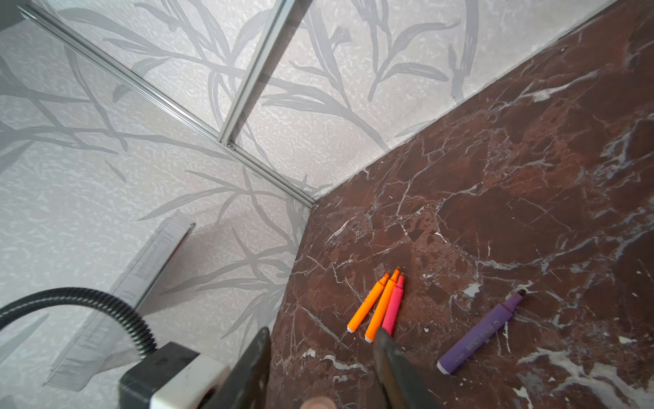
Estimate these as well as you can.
Q: Which object is more distant from the gripper's fingertips, the orange pen located at (x=378, y=288) or the purple marker pen located at (x=500, y=314)?
A: orange pen
Q: To place the purple marker pen located at (x=500, y=314) at the red-pink pen located at (x=396, y=297), which direction across the image would it travel, left or right?
A: left
Q: When the red-pink pen located at (x=396, y=297) is the comparison point, does the purple marker pen located at (x=500, y=314) sit farther from the camera or closer to it?
A: closer
